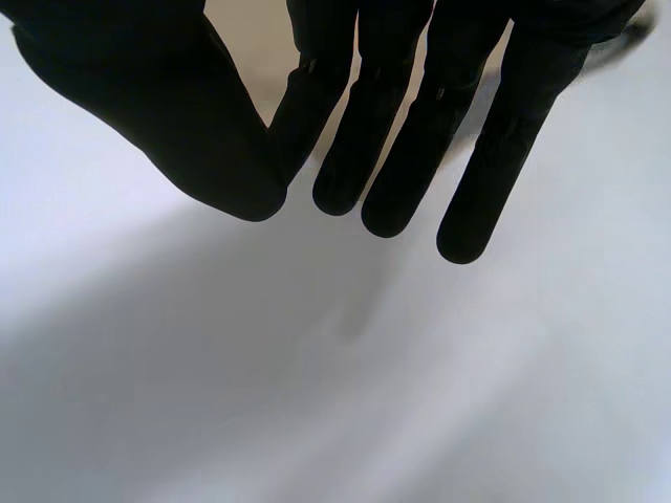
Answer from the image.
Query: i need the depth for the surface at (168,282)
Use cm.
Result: 20.5 centimetres
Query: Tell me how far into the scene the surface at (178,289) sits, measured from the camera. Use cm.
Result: 20.5 centimetres
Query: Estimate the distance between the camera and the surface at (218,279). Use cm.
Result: 21.0 centimetres
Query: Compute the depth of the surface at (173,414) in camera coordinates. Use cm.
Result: 19.4 centimetres
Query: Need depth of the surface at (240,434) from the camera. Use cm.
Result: 19.9 centimetres
